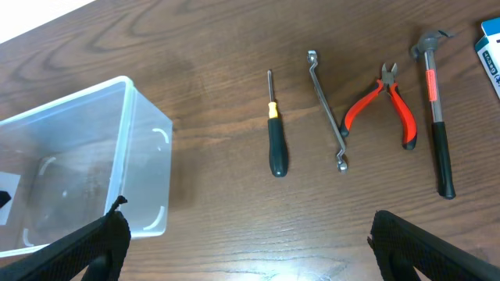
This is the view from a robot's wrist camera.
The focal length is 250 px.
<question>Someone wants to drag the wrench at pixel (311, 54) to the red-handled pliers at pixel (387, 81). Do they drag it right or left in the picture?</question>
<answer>right</answer>
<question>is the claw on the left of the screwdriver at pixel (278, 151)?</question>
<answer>yes</answer>
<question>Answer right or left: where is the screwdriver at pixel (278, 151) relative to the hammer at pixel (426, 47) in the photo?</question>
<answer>left</answer>
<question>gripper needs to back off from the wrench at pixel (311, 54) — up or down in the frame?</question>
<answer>down</answer>
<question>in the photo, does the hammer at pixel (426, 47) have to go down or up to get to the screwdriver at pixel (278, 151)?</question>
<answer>down</answer>
